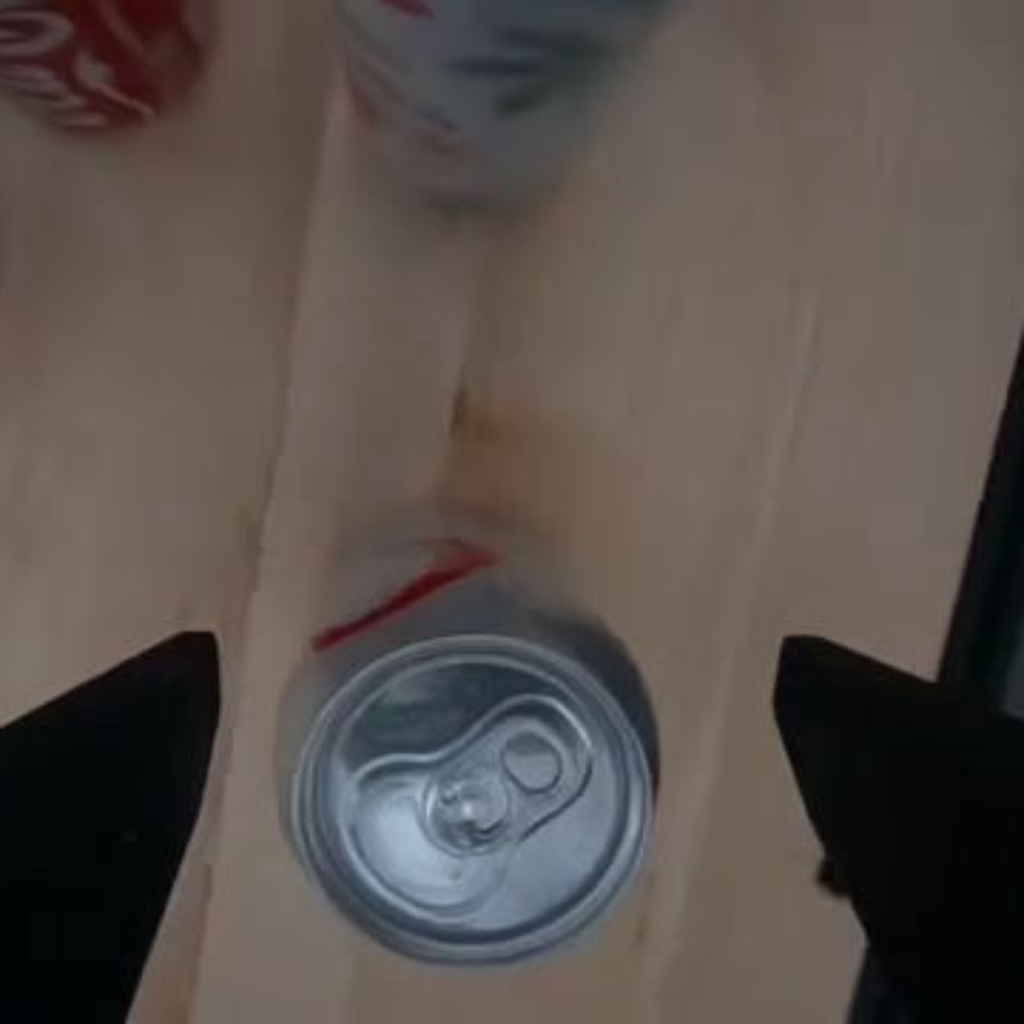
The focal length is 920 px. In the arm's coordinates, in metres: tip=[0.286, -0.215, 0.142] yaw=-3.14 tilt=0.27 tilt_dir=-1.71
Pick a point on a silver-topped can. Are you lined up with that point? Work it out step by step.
Silver-topped can: at (473, 792)
Spot straight below the gripper: (483, 636)
Gap right in the image ≈ -0.001 m
Gap up in the image ≈ -0.023 m
Image right, in the arm's axes = (cos(yaw), sin(yaw)) = (cos(-3.14), sin(-3.14)) = (-1.000, -0.002)
Image up, in the arm's axes = (-sin(yaw), cos(yaw)) = (0.002, -1.000)
Move = gap right × image right + gap up × image up = -0.001 × (-1.000, -0.002) + (-0.023) × (0.002, -1.000) = (0.001, 0.023) m
Target = tip + move = (0.286, -0.215) + (0.001, 0.023) = (0.287, -0.192) m
Length of the move = √(0.001² + 0.023²) = 0.023 m
Lined up (within 0.02 m)? 0.023 ≥ 0.02, so no
